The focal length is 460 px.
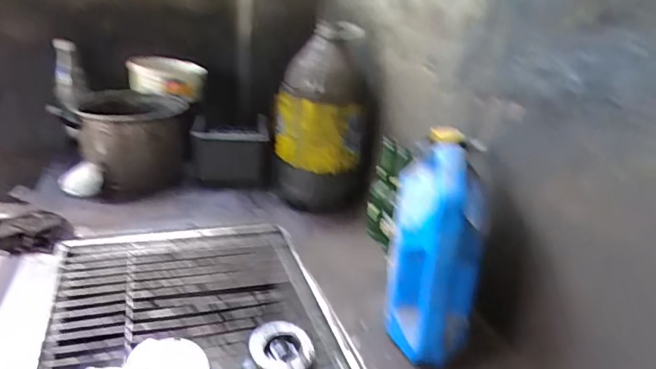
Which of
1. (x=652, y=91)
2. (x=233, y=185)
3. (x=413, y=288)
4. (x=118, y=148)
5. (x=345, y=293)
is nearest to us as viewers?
(x=652, y=91)

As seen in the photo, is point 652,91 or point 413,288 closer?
point 652,91

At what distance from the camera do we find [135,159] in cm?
109.1

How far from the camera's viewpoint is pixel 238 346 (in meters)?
0.683

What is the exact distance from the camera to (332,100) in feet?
3.186

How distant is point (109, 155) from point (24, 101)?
1.856ft

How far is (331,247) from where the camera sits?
96.5 centimetres

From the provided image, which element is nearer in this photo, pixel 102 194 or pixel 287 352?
pixel 287 352

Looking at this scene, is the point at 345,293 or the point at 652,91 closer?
the point at 652,91

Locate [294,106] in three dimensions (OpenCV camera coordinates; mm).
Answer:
(-73, -171, 1005)

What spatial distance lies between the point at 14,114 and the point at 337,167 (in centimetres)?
106.8

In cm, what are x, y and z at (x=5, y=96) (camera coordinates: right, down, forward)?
(-98.8, -26.8, 140.5)

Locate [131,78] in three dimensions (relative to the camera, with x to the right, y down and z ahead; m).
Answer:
(-0.556, -0.298, 1.295)

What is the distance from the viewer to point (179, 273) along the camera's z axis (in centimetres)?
82.4

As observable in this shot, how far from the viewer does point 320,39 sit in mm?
975

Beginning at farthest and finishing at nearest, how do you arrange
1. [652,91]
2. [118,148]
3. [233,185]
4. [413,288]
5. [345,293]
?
[233,185] > [118,148] > [345,293] > [413,288] > [652,91]

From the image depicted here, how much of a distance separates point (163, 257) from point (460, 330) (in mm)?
551

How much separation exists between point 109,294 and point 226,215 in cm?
34.0

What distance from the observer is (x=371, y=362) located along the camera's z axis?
2.215 ft

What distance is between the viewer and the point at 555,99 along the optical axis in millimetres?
605

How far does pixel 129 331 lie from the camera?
0.681 m

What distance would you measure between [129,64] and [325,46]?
629 mm

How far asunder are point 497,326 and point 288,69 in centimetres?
71.1
